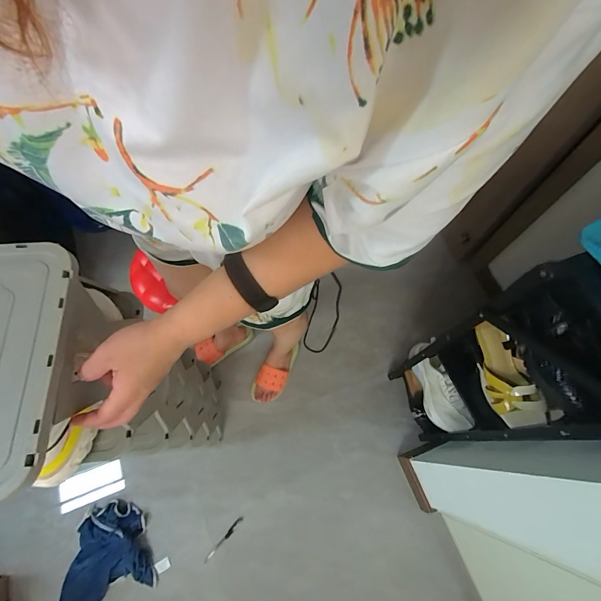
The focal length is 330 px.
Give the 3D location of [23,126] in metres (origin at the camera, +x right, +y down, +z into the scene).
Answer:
(-0.155, -0.097, 0.185)

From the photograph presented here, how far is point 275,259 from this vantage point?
1.009 feet

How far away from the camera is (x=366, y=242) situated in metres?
0.27

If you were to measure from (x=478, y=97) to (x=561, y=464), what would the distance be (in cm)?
65.7

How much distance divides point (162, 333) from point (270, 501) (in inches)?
35.94

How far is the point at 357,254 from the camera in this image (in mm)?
278

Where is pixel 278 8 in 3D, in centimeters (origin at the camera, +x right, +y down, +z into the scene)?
(-0.8, -10.5, 12.2)

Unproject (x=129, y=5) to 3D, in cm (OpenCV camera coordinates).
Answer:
(-6.8, -11.8, 13.4)

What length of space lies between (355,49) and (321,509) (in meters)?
1.15

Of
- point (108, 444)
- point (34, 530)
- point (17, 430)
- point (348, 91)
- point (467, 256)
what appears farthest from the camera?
point (467, 256)

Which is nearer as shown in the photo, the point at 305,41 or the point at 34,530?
the point at 305,41

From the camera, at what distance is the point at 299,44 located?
12.3 centimetres

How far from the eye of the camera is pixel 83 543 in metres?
0.94

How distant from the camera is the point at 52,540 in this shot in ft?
3.05

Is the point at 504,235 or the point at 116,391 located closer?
the point at 116,391

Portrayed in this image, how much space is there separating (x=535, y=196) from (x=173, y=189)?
126.6 cm

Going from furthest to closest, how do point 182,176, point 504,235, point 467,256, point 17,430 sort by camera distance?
point 467,256
point 504,235
point 17,430
point 182,176

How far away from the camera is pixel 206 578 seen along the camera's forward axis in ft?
3.04

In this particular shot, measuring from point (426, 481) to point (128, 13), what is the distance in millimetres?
1078

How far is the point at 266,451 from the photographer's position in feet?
3.55

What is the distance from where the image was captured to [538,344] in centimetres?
52.4

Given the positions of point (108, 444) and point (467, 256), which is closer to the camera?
point (108, 444)

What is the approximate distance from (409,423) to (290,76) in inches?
44.69
